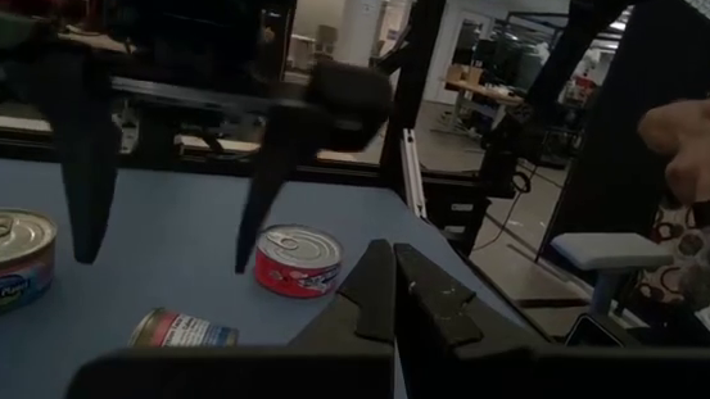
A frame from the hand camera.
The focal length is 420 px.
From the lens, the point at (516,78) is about 4.91 meters away.
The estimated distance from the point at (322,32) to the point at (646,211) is 3.81 meters.
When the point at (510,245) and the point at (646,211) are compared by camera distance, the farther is the point at (510,245).
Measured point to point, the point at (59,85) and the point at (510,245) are 2.85 meters apart.
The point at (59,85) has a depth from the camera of 0.17 meters.
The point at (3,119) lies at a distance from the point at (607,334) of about 0.79 meters.
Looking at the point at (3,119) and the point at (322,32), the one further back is the point at (322,32).
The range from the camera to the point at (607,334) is 0.34 meters.
